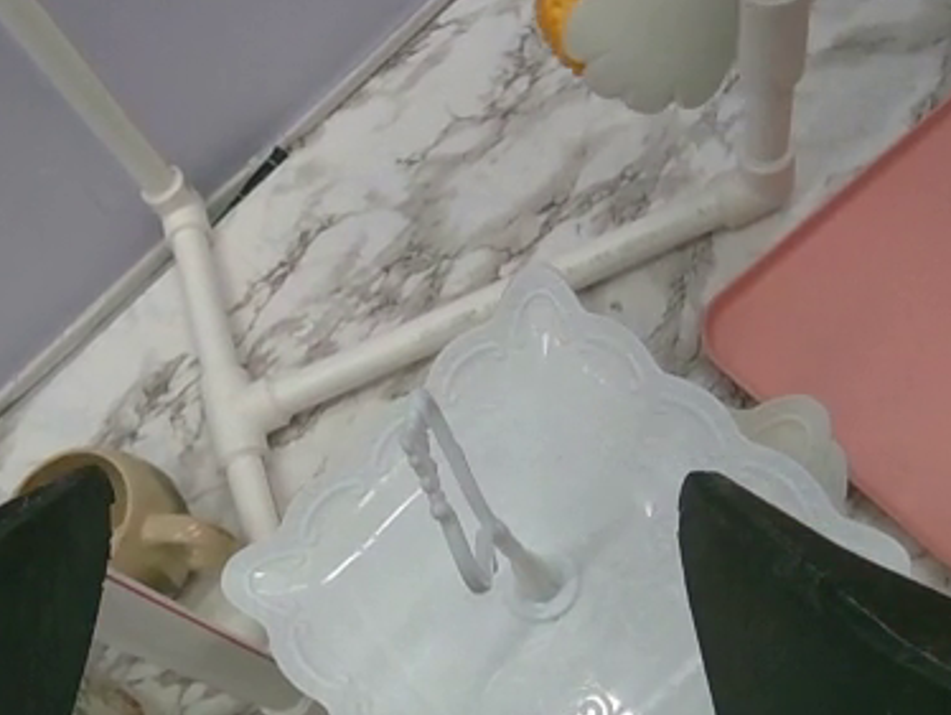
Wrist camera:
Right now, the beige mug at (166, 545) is 0.43m from the gripper tips.
